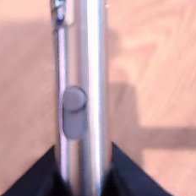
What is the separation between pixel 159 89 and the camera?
0.281m

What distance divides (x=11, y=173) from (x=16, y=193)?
0.189 metres

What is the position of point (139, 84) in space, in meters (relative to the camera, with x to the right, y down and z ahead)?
(0.031, -0.010, 0.282)

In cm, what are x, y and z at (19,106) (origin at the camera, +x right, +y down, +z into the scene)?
(-5.9, 0.7, 28.7)

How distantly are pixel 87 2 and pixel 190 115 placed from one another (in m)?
0.187

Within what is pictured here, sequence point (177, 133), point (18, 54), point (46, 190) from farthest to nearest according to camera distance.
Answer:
point (18, 54) → point (177, 133) → point (46, 190)

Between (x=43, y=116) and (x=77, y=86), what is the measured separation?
0.610 feet

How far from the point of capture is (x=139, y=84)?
11.13 inches

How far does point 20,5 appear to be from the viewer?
0.995 ft

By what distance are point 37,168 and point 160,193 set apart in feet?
0.115

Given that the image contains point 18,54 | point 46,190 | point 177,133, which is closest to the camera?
point 46,190

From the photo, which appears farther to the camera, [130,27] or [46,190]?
[130,27]

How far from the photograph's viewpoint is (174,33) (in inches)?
11.31

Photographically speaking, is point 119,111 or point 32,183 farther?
point 119,111

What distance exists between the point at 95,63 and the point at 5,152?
196mm

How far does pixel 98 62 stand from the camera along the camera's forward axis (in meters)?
0.105

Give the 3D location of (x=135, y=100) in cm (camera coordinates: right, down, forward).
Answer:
(2.7, 0.1, 28.1)

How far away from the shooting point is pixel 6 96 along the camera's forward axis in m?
0.290

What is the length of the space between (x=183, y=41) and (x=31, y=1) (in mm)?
124

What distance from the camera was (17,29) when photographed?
29.9 cm

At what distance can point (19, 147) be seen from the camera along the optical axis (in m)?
0.282

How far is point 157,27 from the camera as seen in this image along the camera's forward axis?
289 mm
